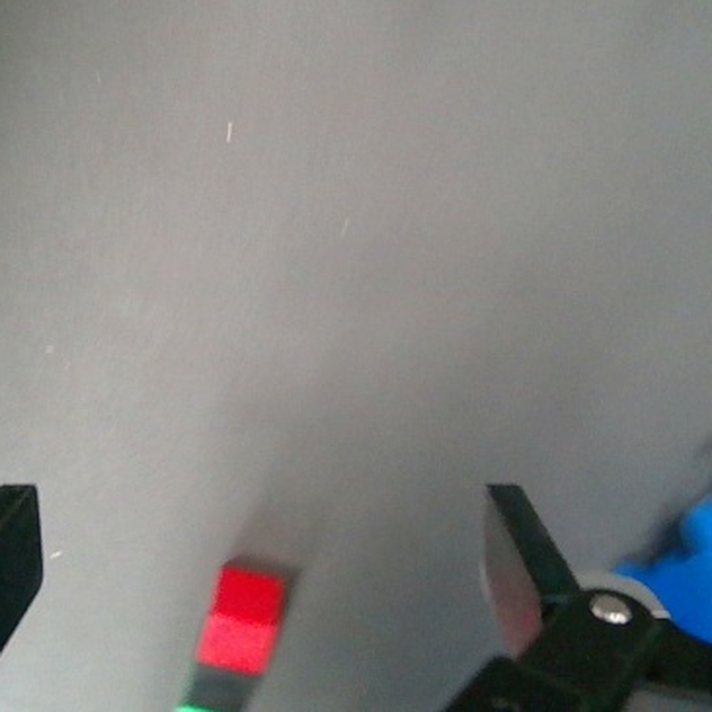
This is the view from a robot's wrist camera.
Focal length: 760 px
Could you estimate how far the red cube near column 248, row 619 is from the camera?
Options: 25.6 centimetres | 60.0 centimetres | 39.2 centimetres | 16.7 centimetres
39.2 centimetres

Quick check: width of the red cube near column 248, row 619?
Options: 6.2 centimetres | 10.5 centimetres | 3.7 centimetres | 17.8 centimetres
3.7 centimetres

